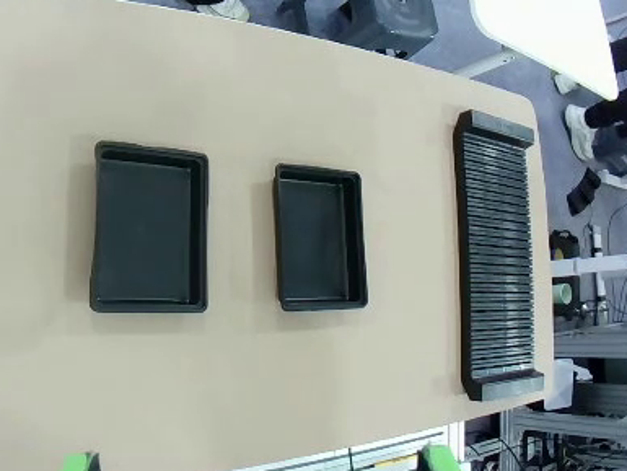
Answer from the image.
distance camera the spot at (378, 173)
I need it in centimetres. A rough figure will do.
88
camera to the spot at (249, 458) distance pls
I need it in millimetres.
710
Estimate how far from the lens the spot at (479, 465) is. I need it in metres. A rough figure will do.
2.10
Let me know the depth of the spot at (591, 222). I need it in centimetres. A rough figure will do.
301
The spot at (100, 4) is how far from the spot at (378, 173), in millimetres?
463
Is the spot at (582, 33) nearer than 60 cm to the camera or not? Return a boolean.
False
